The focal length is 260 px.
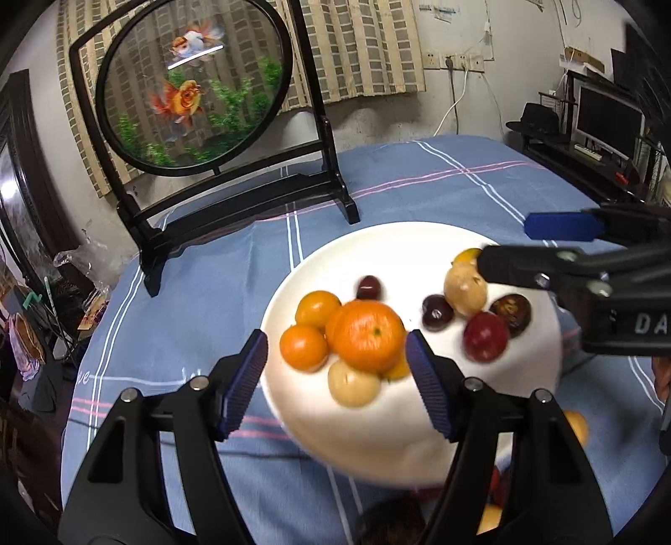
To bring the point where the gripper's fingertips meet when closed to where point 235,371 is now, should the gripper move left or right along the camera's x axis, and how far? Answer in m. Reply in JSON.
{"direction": "left", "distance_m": 0.036}

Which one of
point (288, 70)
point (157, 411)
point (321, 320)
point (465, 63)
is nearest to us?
point (157, 411)

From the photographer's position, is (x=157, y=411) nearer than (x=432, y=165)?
Yes

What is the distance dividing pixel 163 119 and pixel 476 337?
435 millimetres

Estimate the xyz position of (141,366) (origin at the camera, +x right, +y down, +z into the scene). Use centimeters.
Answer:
(-23.2, 12.1, 22.6)

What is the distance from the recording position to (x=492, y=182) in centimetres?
35.0

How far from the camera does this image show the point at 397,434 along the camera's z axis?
0.149 meters

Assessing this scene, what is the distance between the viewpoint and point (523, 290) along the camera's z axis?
195 mm

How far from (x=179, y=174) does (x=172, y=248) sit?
15.5 centimetres

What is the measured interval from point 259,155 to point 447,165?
76.3 centimetres

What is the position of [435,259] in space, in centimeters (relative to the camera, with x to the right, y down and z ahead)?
(10.6, -0.7, 25.8)

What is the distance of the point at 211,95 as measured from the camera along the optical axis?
262mm

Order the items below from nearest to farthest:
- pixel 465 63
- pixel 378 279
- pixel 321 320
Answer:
pixel 321 320, pixel 378 279, pixel 465 63

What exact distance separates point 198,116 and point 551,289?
39.9 centimetres

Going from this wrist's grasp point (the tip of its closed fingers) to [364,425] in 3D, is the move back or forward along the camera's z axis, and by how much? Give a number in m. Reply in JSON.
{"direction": "forward", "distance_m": 0.029}

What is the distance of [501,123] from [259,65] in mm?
1234

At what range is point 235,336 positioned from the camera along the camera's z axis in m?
0.244

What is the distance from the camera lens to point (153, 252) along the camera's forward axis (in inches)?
14.16

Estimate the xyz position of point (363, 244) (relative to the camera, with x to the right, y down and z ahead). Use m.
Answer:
(0.030, -0.023, 0.279)

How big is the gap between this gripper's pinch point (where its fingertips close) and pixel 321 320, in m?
0.078

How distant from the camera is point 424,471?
11.0 centimetres

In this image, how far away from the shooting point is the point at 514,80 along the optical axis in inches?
30.96

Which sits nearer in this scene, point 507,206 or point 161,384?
point 161,384

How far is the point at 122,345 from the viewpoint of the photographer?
249mm

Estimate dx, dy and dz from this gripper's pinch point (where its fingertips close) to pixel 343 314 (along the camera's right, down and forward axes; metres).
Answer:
(0.005, -0.005, 0.027)

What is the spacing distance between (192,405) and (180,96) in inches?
14.52

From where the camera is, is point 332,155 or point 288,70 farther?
point 332,155
